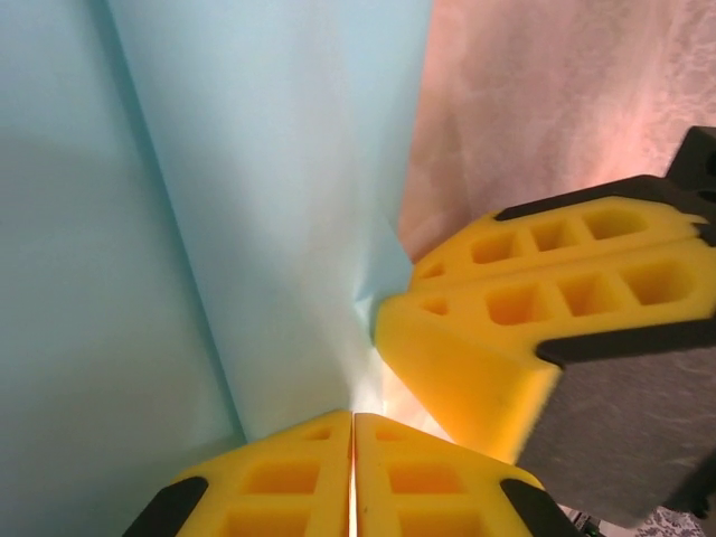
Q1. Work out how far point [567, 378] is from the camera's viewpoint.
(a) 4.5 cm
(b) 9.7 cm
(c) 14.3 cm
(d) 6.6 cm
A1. d

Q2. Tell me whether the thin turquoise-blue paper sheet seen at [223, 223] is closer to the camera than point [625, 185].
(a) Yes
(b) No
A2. a

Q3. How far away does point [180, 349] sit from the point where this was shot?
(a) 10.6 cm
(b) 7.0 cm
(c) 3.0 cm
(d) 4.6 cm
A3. b

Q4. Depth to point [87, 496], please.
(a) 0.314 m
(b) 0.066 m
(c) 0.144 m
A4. b

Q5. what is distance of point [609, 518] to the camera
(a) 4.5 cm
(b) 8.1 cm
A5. b

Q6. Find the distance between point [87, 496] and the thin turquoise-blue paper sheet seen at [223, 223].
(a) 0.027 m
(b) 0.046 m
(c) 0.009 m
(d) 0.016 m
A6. b

